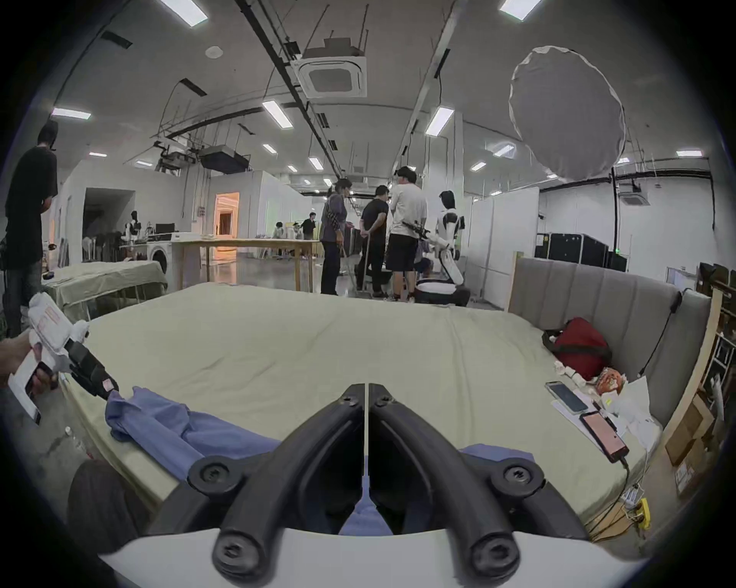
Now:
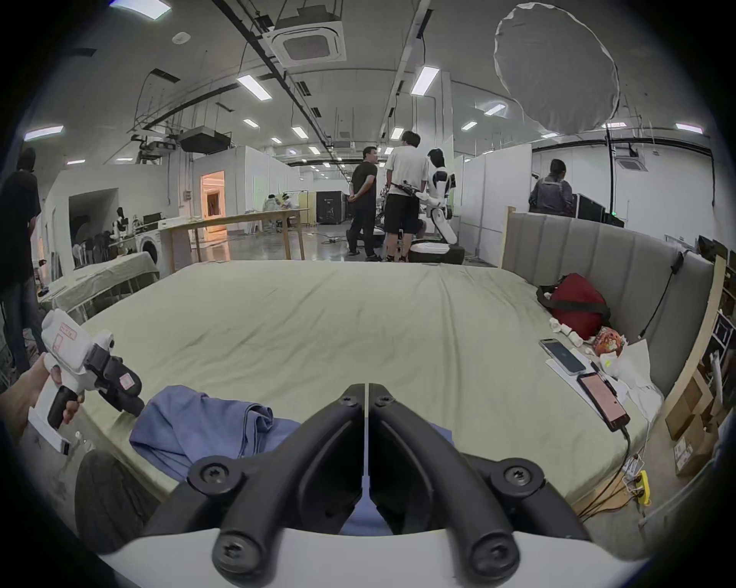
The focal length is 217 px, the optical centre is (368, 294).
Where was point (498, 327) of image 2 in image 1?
[506, 371]
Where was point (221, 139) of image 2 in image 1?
[240, 160]
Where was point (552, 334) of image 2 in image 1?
[557, 377]
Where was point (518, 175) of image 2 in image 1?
[525, 219]
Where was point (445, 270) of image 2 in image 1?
[453, 311]
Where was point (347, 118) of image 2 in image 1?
[361, 154]
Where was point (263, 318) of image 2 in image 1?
[280, 350]
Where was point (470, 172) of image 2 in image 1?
[479, 214]
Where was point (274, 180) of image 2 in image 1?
[286, 208]
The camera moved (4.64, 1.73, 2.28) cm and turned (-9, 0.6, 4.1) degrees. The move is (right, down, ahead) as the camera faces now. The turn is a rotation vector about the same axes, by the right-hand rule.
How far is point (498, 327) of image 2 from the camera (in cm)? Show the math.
Same point in image 1: (506, 371)
Lens distortion: too large to triangulate
Estimated depth ~ 52.0 cm
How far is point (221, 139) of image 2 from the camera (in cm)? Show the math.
Same point in image 1: (240, 160)
Lens distortion: too large to triangulate
Estimated depth ~ 463.2 cm
